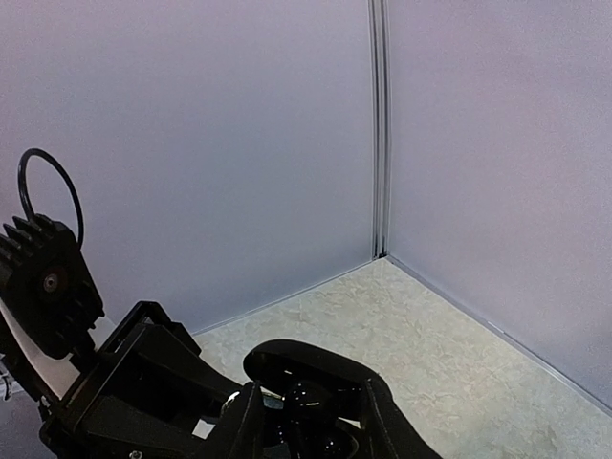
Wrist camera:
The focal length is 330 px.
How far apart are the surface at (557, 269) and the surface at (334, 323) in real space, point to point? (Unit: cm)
roughly 44.5 cm

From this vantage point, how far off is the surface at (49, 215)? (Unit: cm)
It's 45.9 cm away.

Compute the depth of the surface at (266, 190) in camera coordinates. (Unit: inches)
Close to 26.1 in.

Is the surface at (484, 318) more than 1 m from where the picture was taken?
No.

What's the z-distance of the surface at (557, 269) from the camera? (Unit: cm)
The surface at (557, 269) sits about 44.5 cm away.

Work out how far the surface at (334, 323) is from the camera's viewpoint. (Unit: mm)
Depth: 652 mm.

